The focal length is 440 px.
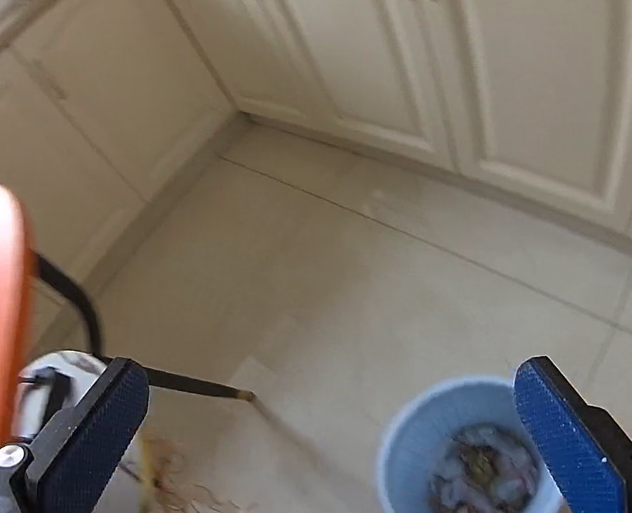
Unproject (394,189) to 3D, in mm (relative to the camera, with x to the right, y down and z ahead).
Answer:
(200, -172, 1112)

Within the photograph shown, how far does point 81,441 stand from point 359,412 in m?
0.84

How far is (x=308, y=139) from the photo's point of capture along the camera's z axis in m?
1.32

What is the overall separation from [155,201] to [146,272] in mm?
232

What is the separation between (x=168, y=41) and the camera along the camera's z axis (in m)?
1.14

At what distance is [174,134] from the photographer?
1294 mm

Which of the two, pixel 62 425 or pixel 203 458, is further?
pixel 203 458

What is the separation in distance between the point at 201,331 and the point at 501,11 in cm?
95.9

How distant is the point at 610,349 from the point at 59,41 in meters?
1.46

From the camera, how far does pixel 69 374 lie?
51.6 cm

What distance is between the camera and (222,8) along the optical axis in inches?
38.38

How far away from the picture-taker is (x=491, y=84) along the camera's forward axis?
2.238 ft

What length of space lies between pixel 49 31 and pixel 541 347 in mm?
1360

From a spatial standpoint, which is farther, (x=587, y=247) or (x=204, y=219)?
(x=204, y=219)

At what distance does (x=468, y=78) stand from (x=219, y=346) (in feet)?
2.66

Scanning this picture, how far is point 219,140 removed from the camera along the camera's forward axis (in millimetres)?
1418

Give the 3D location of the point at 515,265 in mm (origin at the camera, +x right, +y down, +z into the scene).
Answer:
(431, 24, 891)

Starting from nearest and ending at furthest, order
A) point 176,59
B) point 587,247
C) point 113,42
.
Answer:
1. point 587,247
2. point 113,42
3. point 176,59

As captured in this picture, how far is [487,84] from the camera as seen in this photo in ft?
2.26

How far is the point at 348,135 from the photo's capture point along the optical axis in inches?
44.95

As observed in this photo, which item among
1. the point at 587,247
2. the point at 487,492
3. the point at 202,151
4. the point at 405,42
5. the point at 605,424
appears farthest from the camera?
the point at 202,151

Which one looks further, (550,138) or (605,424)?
(550,138)

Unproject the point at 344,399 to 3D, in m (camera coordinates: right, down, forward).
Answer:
(0.058, 0.295, 0.879)
